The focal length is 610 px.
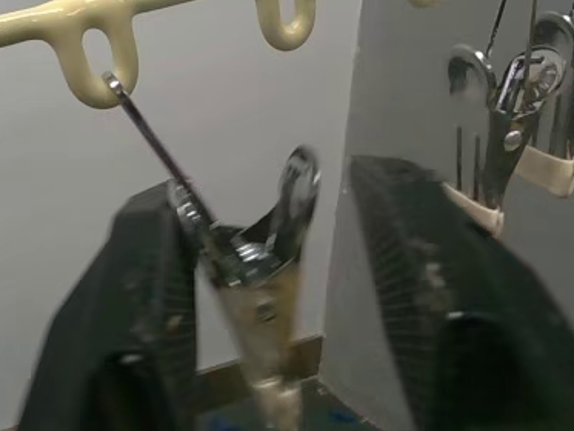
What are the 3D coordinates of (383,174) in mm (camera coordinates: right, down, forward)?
(15, -6, 96)

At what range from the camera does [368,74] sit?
86.8 cm

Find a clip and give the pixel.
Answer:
(251, 250)

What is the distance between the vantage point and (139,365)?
70mm

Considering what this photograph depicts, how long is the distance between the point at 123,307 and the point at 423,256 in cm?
3.7

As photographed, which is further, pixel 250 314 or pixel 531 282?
pixel 250 314

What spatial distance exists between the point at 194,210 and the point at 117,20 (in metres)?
0.053

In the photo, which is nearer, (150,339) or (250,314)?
(150,339)

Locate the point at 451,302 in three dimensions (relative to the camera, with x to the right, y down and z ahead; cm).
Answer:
(1.9, 1.0, 7.3)

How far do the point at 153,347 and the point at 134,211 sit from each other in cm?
2.7

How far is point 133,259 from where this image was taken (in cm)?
8.0

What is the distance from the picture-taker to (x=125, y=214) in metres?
0.091

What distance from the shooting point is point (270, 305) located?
0.110 m

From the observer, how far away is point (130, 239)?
0.277ft

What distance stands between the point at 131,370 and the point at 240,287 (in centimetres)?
3.9

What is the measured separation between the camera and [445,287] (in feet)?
0.243

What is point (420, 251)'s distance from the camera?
0.078 m
